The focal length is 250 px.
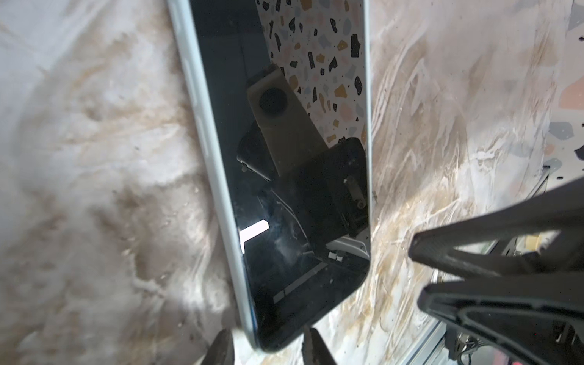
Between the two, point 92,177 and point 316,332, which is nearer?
point 92,177

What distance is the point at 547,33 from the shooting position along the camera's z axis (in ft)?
1.096

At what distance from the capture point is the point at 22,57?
53mm

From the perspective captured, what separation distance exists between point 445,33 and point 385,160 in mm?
89

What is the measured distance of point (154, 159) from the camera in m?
0.073

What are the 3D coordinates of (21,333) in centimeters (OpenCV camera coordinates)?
(-6.8, 3.5, 5.6)

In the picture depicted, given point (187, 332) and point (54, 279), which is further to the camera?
point (187, 332)

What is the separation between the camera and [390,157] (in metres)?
0.156

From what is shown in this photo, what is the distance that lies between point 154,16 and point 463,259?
0.149 metres

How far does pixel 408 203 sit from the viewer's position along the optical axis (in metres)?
0.179

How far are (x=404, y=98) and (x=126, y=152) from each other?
145mm

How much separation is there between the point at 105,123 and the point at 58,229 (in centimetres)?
2.8

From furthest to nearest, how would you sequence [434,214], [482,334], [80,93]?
1. [434,214]
2. [482,334]
3. [80,93]

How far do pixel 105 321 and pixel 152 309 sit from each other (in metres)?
0.013

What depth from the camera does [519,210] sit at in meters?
0.109

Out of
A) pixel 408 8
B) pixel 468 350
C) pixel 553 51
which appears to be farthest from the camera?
pixel 553 51

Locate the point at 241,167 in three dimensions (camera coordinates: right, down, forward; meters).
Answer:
(-0.017, -0.005, 0.085)

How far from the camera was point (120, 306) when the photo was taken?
0.071 metres

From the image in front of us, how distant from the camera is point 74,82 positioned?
0.059 meters

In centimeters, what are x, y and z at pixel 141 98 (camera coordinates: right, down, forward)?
(-4.2, -2.2, 6.9)

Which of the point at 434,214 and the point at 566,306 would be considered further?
the point at 434,214

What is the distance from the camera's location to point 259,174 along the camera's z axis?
9.0cm

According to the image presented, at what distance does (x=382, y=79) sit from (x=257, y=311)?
12.1 cm
